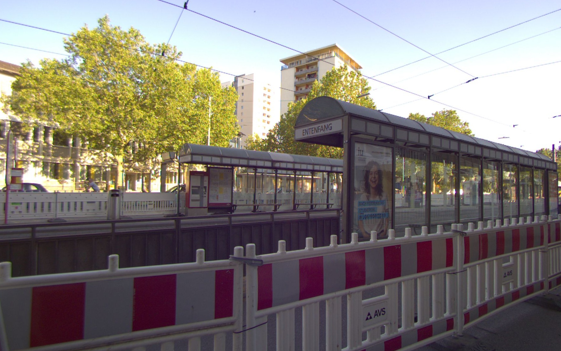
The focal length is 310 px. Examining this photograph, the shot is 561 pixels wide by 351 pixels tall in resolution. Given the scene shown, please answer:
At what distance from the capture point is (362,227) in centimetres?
584

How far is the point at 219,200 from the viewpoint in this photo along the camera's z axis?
1498 cm

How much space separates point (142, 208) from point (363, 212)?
1056cm

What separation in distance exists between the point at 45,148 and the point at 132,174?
10820 mm

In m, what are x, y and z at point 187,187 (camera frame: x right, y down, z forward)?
(-4.02, 0.50, 13.56)

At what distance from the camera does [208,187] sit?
48.2 feet

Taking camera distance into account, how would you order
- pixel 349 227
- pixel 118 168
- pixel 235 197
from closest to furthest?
pixel 349 227, pixel 235 197, pixel 118 168

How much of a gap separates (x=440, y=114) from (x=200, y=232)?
64.3 metres

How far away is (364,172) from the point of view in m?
5.79

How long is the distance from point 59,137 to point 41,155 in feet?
15.6

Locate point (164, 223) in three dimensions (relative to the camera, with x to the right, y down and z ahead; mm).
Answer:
(-4259, 1690, 11451)

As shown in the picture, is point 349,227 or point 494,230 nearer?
point 494,230

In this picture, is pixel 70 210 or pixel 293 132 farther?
pixel 70 210

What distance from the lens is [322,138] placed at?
7467 millimetres

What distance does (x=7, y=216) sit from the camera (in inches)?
426

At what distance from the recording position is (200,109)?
35.6 m

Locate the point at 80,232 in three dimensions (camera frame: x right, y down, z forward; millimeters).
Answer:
(-6044, 1663, 9467)

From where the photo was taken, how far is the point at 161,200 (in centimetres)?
1377

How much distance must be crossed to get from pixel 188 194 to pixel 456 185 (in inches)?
405

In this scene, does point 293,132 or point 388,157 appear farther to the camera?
point 293,132

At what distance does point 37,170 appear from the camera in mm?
33706

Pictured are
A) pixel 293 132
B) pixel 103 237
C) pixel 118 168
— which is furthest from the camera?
pixel 118 168

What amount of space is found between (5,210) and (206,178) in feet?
23.0
